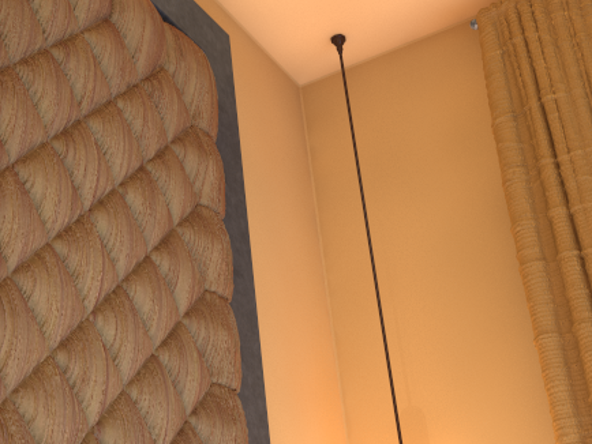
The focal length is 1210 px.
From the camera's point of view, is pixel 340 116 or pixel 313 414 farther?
pixel 340 116

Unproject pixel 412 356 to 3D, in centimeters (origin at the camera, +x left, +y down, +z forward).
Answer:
(-42, 48, 435)

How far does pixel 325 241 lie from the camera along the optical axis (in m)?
4.72

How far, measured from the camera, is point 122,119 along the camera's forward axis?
3.38 meters

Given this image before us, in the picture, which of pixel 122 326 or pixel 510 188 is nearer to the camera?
pixel 122 326

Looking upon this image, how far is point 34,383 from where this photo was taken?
8.72ft

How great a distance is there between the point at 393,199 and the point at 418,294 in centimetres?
42

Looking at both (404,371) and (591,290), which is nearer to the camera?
(591,290)

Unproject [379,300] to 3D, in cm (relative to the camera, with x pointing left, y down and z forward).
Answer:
(-30, 28, 427)

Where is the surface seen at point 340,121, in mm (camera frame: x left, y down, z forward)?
(-180, -407, 4918)

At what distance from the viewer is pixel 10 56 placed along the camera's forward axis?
301cm

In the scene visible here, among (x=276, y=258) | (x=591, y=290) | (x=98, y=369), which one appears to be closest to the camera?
(x=98, y=369)

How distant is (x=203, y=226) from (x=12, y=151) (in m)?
0.87

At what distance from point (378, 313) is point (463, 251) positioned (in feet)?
1.28

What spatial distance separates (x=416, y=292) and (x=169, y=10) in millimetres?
1363

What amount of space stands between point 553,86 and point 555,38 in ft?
0.69

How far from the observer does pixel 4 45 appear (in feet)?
9.73

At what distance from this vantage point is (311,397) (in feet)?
13.7

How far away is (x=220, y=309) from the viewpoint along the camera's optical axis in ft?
11.6

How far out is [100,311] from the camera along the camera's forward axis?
300 cm

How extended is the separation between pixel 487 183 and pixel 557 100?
0.42 m

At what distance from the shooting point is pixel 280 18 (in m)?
4.68

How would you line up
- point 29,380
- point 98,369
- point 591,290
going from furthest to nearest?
point 591,290, point 98,369, point 29,380
